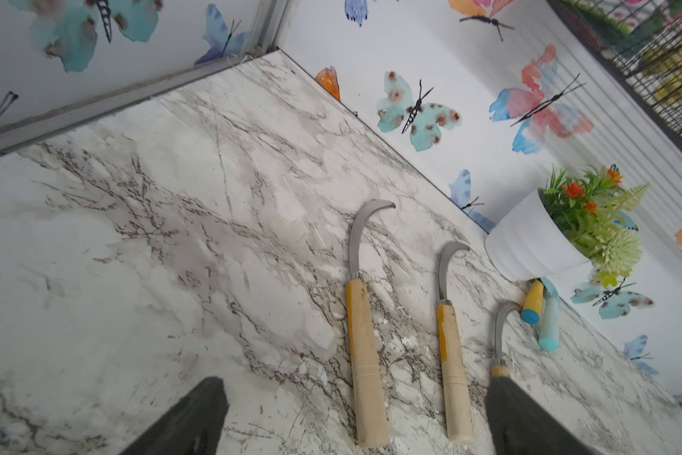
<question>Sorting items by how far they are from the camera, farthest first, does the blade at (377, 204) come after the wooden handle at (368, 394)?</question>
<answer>No</answer>
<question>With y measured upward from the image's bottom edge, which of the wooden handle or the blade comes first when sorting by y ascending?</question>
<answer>The wooden handle</answer>
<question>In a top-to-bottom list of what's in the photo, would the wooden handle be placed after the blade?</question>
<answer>Yes</answer>
